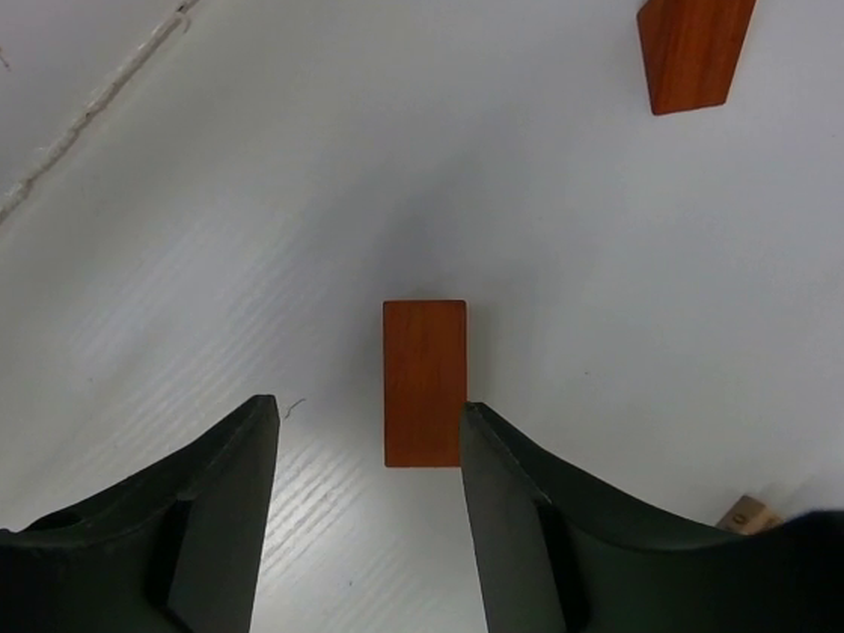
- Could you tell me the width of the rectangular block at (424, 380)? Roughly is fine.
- 3 cm, roughly.
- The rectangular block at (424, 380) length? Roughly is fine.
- Around 6 cm, longest side.
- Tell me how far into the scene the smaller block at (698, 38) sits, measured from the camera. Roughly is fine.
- The camera is 21 cm from the smaller block at (698, 38).
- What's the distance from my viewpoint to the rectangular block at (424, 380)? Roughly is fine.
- I'd estimate 21 cm.
